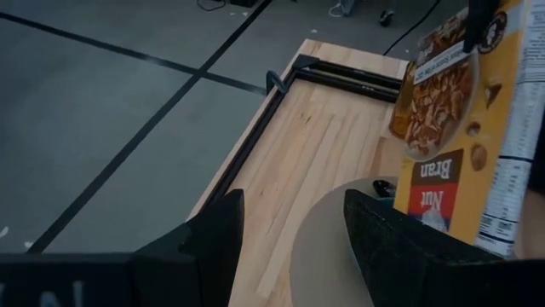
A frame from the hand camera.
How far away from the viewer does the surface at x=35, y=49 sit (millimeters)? Its depth is about 2302mm.
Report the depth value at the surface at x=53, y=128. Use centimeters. About 178.3cm.
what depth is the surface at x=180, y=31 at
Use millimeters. I'd estimate 2444mm.
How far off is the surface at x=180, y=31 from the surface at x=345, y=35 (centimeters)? Roughly 144.5cm in a straight line.
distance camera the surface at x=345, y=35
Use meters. That's 2.342m.
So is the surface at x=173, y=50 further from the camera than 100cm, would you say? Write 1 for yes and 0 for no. 1
